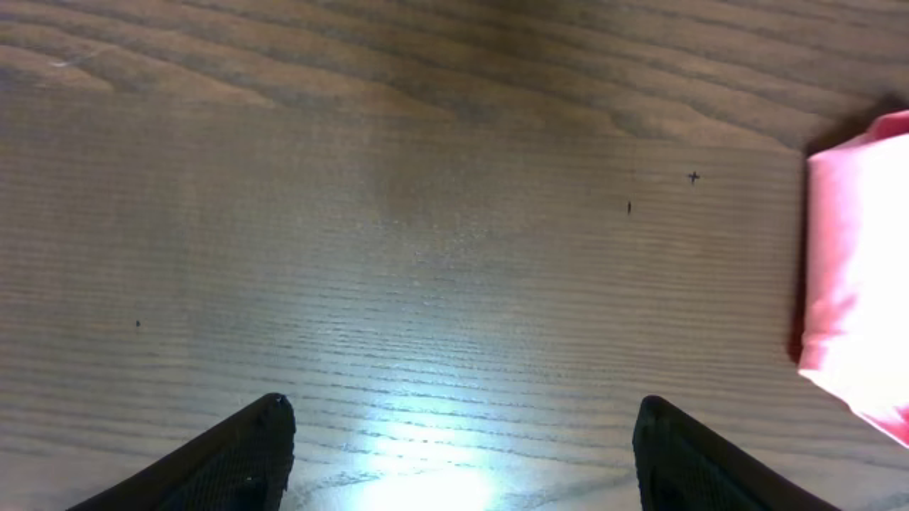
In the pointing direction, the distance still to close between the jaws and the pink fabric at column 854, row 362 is 124 millimeters.
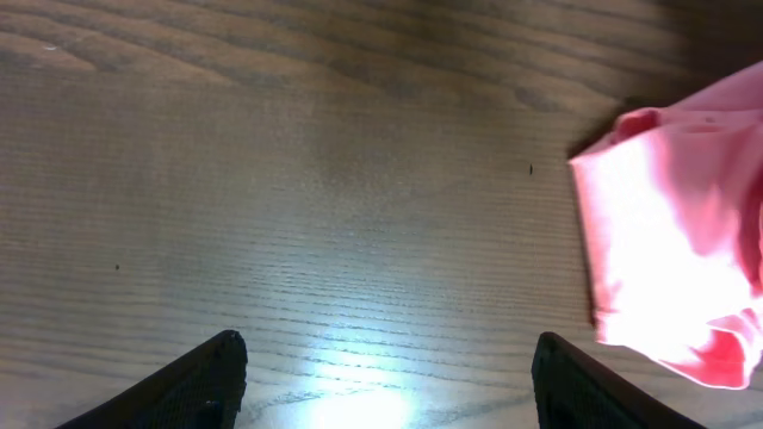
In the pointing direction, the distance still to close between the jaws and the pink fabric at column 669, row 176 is 144 millimeters.
